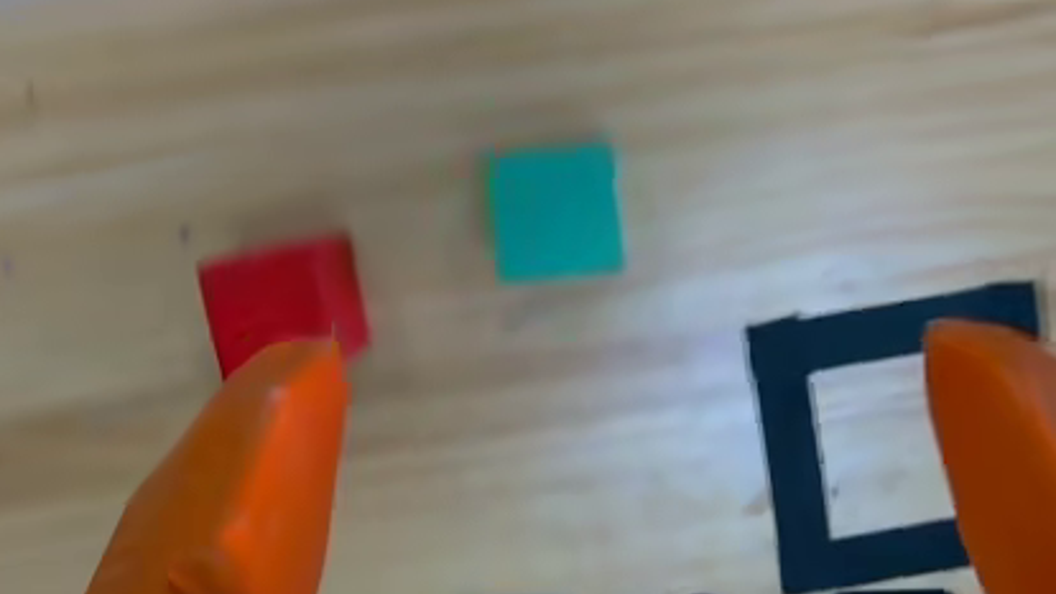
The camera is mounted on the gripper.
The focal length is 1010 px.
Query: After img = np.flipud(img), which side of the red cube at (281, 302) is the green cube at (554, 210) on, left or right?
Result: right
Query: In a coordinate system for this image where y increases upward, would the red cube at (281, 302) get a lower y value than the green cube at (554, 210)?
Result: yes
Query: Suppose someone at the camera is told the green cube at (554, 210) is leftward of the red cube at (281, 302). Were they told the truth?
Result: no
Query: If the gripper ignored the item closer to the image's bottom edge, which of the green cube at (554, 210) or the red cube at (281, 302) would it pick?
Result: the green cube
